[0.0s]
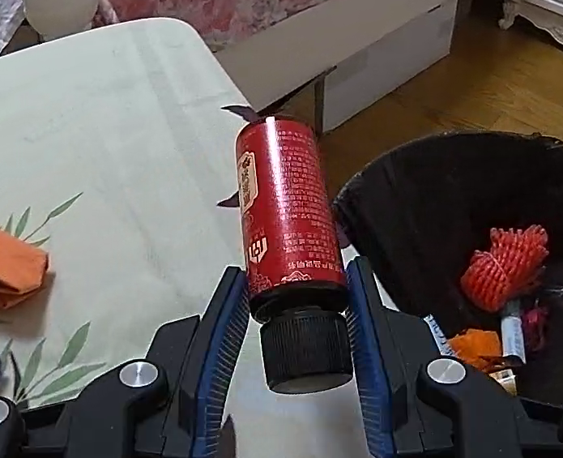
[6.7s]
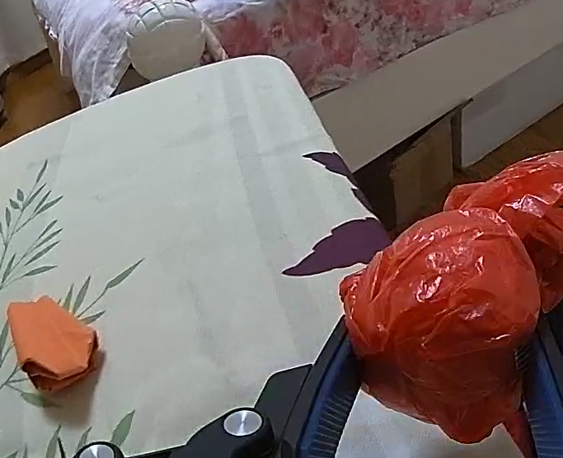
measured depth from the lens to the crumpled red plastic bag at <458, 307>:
0.089 metres
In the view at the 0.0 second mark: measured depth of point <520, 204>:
0.390 metres
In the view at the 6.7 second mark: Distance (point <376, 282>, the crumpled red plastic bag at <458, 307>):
0.019 metres
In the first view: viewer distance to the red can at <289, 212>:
0.117 metres
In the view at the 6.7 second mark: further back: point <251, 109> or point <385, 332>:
point <251, 109>
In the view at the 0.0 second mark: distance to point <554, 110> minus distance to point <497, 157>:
0.957 metres
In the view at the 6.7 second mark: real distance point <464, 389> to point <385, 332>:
0.020 metres
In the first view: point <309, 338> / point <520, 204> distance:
0.348 metres
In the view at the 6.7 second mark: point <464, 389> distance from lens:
0.092 metres
